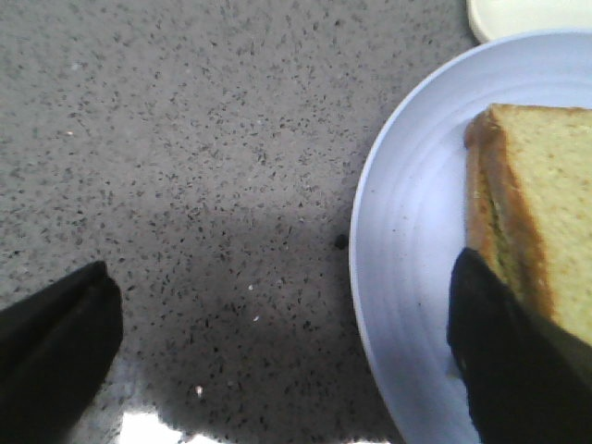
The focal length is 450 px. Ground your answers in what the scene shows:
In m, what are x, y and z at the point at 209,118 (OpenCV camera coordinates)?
(-0.043, -0.041, 0.225)

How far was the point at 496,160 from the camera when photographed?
7.23 inches

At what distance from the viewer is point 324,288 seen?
199mm

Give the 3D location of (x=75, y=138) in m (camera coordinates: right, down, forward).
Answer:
(-0.107, -0.030, 0.220)

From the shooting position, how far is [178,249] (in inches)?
8.00

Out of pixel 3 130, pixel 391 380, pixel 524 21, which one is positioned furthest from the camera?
pixel 524 21

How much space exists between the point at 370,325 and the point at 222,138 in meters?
0.113

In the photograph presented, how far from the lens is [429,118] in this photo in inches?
8.23

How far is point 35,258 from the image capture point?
0.657 ft

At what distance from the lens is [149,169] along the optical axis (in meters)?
0.216

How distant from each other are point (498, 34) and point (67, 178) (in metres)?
0.227

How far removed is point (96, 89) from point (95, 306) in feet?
0.575

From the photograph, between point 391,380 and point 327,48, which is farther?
point 327,48

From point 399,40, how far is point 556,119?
9.5cm

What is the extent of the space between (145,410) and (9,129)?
14.7cm

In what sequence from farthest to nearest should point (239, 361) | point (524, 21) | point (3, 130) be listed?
point (524, 21), point (3, 130), point (239, 361)

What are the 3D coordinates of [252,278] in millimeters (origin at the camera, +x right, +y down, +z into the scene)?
(-20, 34, 200)

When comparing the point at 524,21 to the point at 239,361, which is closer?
the point at 239,361

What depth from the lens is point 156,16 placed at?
0.246m

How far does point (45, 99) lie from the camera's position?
22.7 centimetres

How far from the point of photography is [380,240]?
19.4cm

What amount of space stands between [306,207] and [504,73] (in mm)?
113

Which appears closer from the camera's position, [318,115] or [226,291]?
[226,291]
